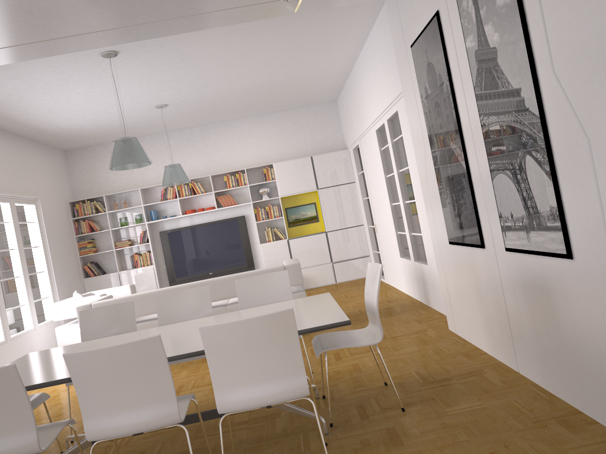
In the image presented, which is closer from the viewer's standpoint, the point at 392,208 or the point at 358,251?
the point at 392,208

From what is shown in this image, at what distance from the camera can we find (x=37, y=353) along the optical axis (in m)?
4.01

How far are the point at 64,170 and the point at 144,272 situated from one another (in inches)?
96.5

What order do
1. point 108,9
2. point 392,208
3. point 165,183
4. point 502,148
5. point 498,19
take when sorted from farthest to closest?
point 165,183, point 392,208, point 108,9, point 502,148, point 498,19

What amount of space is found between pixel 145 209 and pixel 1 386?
7.66m

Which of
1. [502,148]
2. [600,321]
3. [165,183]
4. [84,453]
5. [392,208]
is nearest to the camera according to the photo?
[600,321]

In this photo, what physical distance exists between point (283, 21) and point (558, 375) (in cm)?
440

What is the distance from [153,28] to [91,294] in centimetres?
490

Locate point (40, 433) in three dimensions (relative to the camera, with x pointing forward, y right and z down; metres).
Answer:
(2.85, -1.43, 1.18)

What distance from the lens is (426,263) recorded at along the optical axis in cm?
630

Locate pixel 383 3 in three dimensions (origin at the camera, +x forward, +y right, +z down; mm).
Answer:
(5779, 883, -2340)

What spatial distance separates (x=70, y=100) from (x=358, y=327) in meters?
4.83

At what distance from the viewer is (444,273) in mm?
4950

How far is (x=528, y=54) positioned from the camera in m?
2.73

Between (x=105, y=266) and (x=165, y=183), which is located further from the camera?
(x=105, y=266)

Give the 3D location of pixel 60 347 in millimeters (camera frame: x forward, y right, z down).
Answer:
(4048, -1870, 1019)

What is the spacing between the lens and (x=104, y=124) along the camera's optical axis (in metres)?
8.69

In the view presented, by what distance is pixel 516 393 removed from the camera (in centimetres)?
331

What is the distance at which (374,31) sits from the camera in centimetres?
642

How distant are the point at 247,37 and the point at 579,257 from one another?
4528 millimetres

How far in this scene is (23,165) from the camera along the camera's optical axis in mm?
8275

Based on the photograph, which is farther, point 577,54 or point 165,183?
point 165,183

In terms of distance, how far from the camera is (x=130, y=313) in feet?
14.8
